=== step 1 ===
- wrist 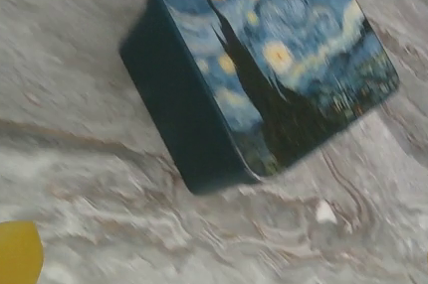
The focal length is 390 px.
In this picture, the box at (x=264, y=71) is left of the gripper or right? Right.
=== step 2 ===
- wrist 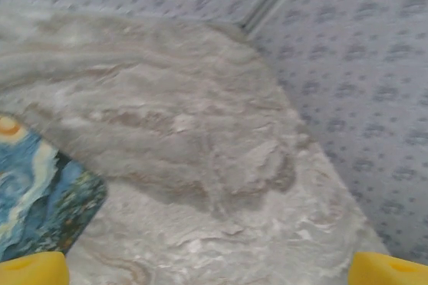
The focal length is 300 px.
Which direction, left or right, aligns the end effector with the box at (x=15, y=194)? Left.
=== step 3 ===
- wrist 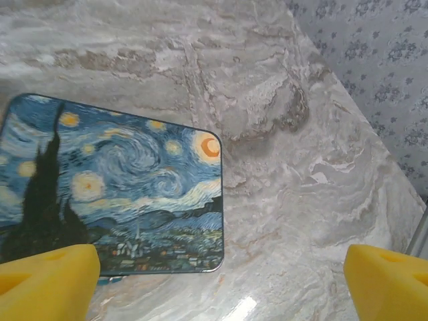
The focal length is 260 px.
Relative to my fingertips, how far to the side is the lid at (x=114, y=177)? Left 8.3cm.
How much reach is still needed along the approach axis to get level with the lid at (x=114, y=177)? About 10.8cm.
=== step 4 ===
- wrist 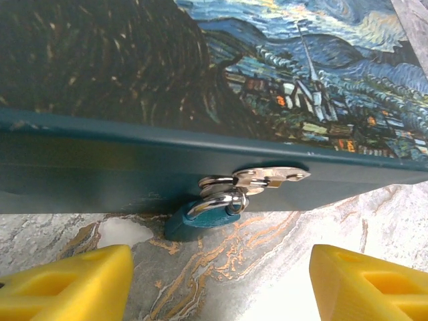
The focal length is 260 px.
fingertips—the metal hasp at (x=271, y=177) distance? About 4.0cm.
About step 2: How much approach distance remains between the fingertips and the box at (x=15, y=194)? About 14.1cm.
